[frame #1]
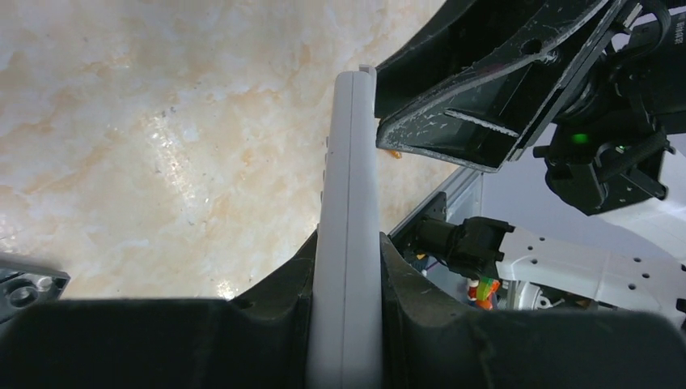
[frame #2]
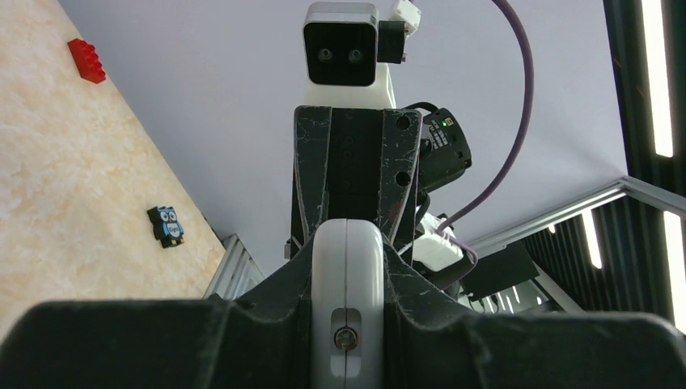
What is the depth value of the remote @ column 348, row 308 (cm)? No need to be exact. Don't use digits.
eight centimetres

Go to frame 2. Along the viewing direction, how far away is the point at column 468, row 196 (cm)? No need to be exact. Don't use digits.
eighty-five centimetres

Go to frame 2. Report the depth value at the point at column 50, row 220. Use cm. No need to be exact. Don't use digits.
forty-one centimetres

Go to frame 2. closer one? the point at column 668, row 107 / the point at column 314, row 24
the point at column 314, row 24

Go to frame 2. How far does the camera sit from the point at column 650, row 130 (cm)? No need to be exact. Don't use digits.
two hundred nineteen centimetres

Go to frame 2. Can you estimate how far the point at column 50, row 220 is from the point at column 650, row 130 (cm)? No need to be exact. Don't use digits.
two hundred ninety-one centimetres

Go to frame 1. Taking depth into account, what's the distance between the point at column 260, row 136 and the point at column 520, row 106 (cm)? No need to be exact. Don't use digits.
twenty-one centimetres

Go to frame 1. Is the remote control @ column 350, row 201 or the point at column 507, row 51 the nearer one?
the remote control @ column 350, row 201

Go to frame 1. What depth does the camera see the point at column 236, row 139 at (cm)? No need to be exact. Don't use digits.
twenty-nine centimetres

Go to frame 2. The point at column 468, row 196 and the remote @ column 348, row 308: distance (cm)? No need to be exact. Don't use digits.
eighty-three centimetres

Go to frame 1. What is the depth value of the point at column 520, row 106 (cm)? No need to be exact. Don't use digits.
eighteen centimetres

